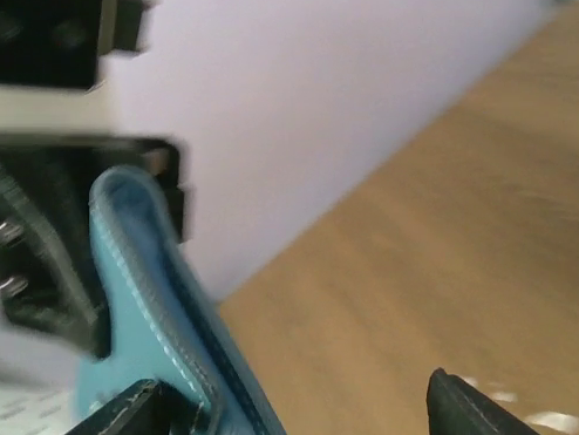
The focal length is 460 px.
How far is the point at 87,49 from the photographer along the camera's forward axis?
167mm

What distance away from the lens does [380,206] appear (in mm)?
588

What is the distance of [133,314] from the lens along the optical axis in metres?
0.106

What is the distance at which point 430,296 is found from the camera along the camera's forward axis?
44.9 centimetres

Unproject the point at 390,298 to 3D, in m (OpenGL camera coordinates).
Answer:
(0.107, -0.086, -0.479)

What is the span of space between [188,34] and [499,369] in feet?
1.658

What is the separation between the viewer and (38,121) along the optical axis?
0.173 meters

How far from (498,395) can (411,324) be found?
0.110 m

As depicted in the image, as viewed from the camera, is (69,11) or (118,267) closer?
(118,267)

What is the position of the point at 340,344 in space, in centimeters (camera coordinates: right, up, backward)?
(5.4, -13.4, -47.9)

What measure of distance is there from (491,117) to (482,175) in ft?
0.324

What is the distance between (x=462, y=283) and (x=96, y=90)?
369 millimetres

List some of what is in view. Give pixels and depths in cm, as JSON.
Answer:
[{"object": "holder", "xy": [172, 348], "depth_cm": 9.1}]

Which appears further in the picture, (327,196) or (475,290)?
(327,196)

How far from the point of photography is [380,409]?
1.314 feet

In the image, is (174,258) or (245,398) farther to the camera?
(174,258)

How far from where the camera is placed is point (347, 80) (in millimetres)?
667

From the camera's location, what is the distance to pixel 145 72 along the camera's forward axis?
1.903ft
